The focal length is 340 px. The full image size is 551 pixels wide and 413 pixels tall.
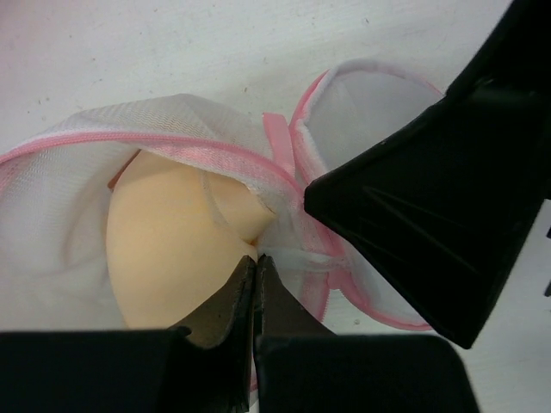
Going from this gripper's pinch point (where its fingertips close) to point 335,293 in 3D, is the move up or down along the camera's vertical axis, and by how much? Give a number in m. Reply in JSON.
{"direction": "down", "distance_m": 0.040}

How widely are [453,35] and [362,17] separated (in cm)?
6.5

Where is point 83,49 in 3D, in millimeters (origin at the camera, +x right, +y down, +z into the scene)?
(-163, -131, 273)

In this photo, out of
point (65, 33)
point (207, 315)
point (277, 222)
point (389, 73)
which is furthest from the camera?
point (65, 33)

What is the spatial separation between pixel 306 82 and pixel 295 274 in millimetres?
157

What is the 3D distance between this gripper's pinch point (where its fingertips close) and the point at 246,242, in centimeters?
1.4

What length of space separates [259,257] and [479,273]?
3.63 inches

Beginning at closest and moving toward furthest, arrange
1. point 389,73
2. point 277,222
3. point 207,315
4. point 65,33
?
1. point 207,315
2. point 277,222
3. point 389,73
4. point 65,33

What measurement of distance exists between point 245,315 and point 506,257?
0.069m

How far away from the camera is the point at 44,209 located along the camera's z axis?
0.160 meters

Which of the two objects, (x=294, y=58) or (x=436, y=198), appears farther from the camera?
(x=294, y=58)

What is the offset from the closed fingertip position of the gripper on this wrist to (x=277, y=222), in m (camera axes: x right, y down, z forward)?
(0.007, -0.018, 0.004)

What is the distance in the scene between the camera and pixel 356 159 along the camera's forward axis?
11.3 cm

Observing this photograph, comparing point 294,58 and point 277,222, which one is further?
point 294,58

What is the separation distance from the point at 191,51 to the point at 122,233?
0.169m

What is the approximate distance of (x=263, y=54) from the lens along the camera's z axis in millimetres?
254

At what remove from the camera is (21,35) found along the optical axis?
27.9 cm

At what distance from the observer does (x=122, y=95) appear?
0.886ft

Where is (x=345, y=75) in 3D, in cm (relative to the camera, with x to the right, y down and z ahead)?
(4.6, -9.6, 24.0)

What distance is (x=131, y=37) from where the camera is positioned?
26.7cm

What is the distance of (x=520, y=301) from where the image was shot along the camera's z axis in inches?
9.44

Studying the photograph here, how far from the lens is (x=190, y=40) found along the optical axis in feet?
0.856

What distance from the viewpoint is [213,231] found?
0.502 ft

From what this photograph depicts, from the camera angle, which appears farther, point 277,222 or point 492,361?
point 492,361

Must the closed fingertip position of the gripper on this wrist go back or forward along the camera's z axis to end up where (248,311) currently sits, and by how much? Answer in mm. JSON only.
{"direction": "back", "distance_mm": 56}

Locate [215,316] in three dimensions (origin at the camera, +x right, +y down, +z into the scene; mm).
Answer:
(-17, 28, 87)

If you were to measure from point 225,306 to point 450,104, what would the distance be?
0.078 m
